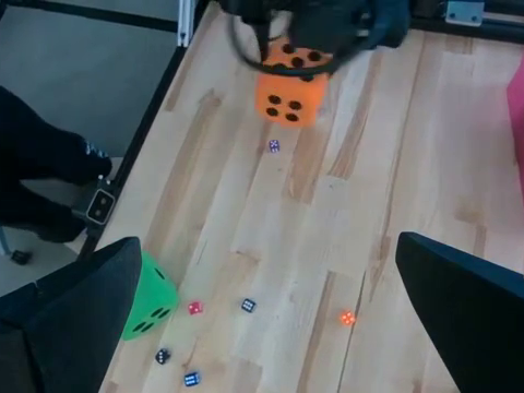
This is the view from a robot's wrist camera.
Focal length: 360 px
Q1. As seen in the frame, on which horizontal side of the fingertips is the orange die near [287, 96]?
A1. Right.

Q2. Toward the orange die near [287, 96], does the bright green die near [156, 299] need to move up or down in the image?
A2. Up.

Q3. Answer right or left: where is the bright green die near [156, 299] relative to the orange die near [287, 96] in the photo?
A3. Left.

